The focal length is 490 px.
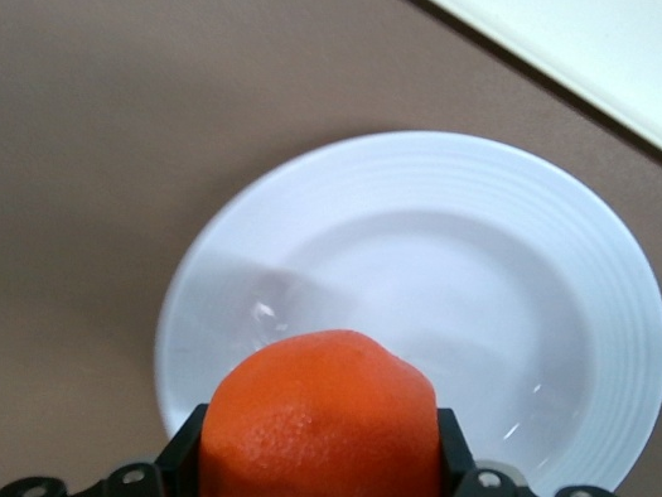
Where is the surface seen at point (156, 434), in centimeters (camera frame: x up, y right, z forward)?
(-9.8, -9.1, 25.8)

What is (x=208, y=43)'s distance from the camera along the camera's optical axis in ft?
0.674

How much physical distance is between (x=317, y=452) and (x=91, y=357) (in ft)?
0.573

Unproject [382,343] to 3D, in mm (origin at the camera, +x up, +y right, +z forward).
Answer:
(-44, 24, 226)

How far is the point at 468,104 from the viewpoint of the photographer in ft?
0.677

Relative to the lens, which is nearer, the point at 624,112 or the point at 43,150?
the point at 624,112

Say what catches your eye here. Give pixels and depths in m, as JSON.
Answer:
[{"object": "pale lavender plate", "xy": [478, 269], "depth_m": 0.211}, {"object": "orange", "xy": [317, 425], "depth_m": 0.121}]

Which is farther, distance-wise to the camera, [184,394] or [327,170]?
[184,394]

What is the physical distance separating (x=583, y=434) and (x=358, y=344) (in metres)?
0.154

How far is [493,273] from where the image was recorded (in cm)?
21.0

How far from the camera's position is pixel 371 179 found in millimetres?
190

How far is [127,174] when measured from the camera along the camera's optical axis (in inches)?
8.78

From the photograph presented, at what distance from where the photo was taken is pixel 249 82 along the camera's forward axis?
209mm

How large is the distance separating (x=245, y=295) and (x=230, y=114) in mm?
78

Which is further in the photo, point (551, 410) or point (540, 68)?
point (551, 410)

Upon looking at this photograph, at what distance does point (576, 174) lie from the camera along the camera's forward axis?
0.210 m

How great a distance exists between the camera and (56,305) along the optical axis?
24.2 cm

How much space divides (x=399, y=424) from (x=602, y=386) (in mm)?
146
